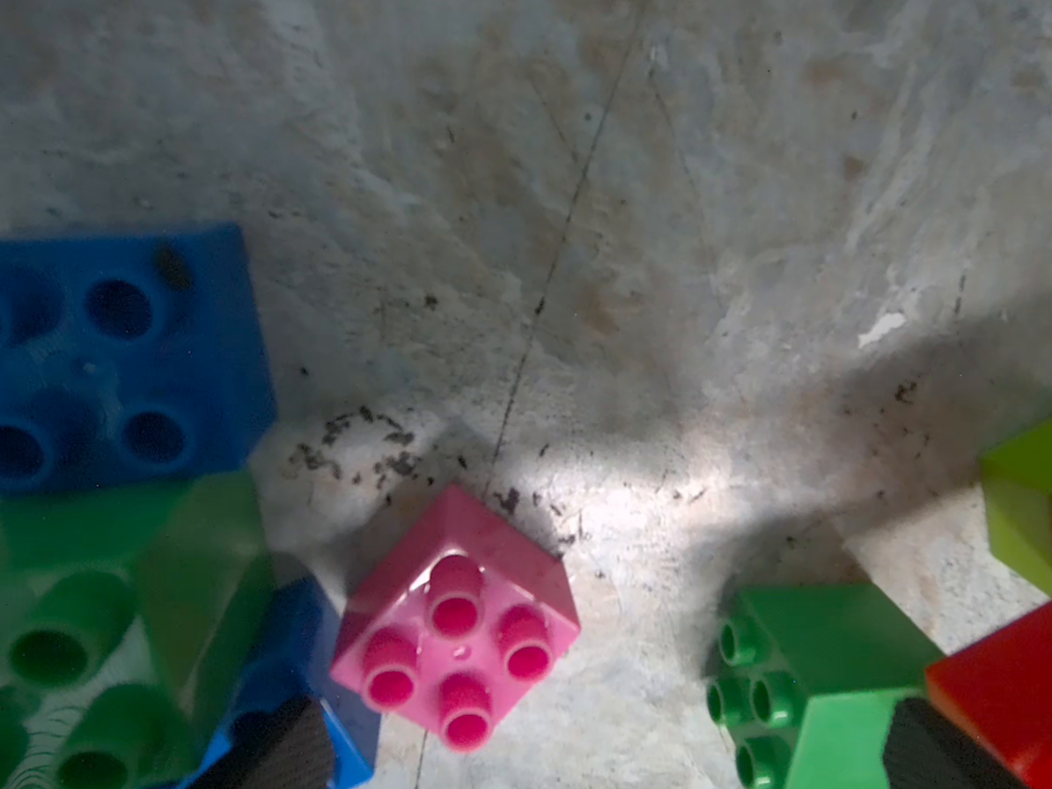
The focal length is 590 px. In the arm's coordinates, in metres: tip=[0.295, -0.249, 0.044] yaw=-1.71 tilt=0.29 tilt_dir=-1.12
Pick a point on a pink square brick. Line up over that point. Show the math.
Pink square brick: pixel (459, 647)
Going straight down, the gripper lands at: (581, 624)
Error right in the picture: about -0.022 m
Error up in the picture: about 0.001 m
Picture right, in the arm's axes = (cos(yaw), sin(yaw)) = (cos(-1.71), sin(-1.71)) = (-0.139, -0.990)
Picture up, in the arm's axes = (-sin(yaw), cos(yaw)) = (0.990, -0.139)
Move = error right * picture right + error up * picture up = -0.022 * (-0.139, -0.990) + 0.001 * (0.990, -0.139) = (0.004, 0.022) m
Goal = tip + move = (0.295, -0.249) + (0.004, 0.022) = (0.299, -0.227) m
Distance to move = sqrt(0.004^2 + 0.022^2) = 0.022 m
Lined up to begin with (within 0.02 m)? 0.022 >= 0.02, so no
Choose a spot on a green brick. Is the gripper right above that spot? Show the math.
Green brick: pixel (823, 690)
Going straight down, the gripper lands at: (581, 624)
Error right in the picture: about 0.046 m
Error up in the picture: about -0.013 m
Picture right, in the arm's axes = (cos(yaw), sin(yaw)) = (cos(-1.71), sin(-1.71)) = (-0.139, -0.990)
Picture up, in the arm's axes = (-sin(yaw), cos(yaw)) = (0.990, -0.139)
Move = error right * picture right + error up * picture up = 0.046 * (-0.139, -0.990) + (-0.013) * (0.990, -0.139) = (-0.019, -0.044) m
Goal = tip + move = (0.295, -0.249) + (-0.019, -0.044) = (0.276, -0.293) m
Distance to move = sqrt((-0.019)^2 + (-0.044)^2) = 0.048 m
Lined up (within 0.02 m)? 0.048 >= 0.02, so no
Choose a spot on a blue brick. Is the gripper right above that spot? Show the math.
Blue brick: pixel (91, 353)
Going straight down, the gripper lands at: (581, 624)
Error right in the picture: about -0.066 m
Error up in the picture: about 0.056 m
Picture right, in the arm's axes = (cos(yaw), sin(yaw)) = (cos(-1.71), sin(-1.71)) = (-0.139, -0.990)
Picture up, in the arm's axes = (-sin(yaw), cos(yaw)) = (0.990, -0.139)
Move = error right * picture right + error up * picture up = -0.066 * (-0.139, -0.990) + 0.056 * (0.990, -0.139) = (0.065, 0.058) m
Goal = tip + move = (0.295, -0.249) + (0.065, 0.058) = (0.360, -0.191) m
Distance to move = sqrt(0.065^2 + 0.058^2) = 0.087 m
Lined up (within 0.02 m)? 0.087 >= 0.02, so no
